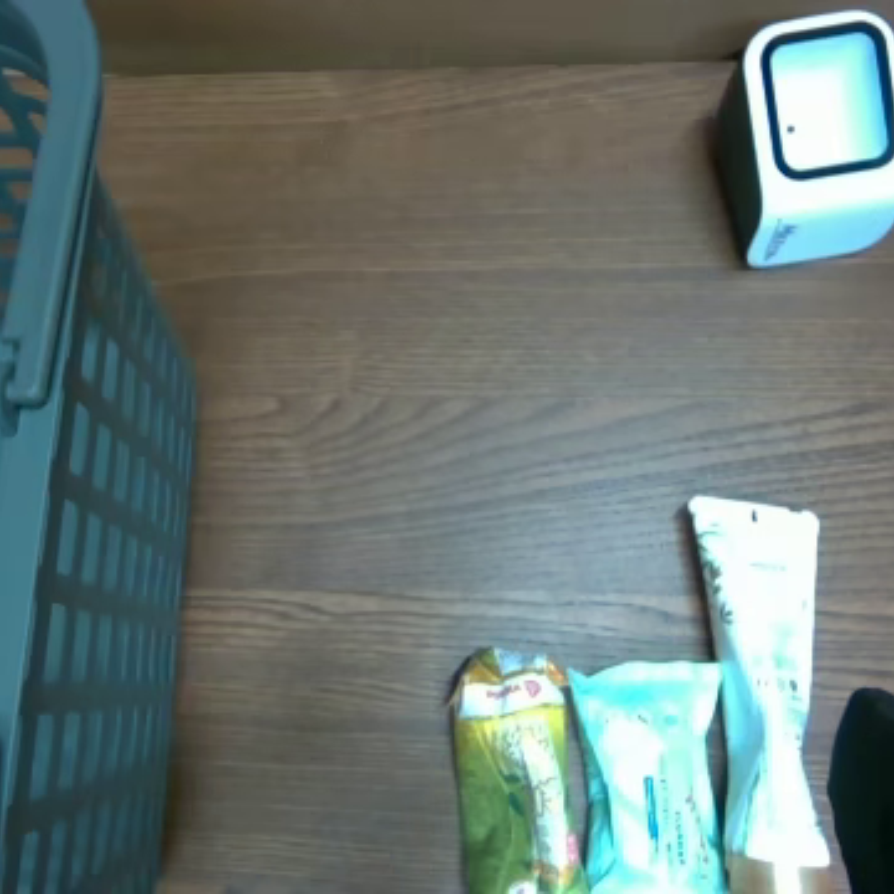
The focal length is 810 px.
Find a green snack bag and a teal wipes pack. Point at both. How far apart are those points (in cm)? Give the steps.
Green snack bag: pixel (507, 699), depth ≈ 42.0 cm
Teal wipes pack: pixel (646, 704), depth ≈ 42.8 cm
Difference across the image ≈ 7.6 cm
Depth difference = 42.8 − 42.0 = 0.8 cm
Distance = √(difference across the image² + depth difference²) = √(7.6² + 0.8²) = 7.6 cm
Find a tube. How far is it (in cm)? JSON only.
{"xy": [756, 537], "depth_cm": 45.3}
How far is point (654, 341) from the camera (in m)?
0.514
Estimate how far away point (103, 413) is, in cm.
31.3
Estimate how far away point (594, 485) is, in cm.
49.1
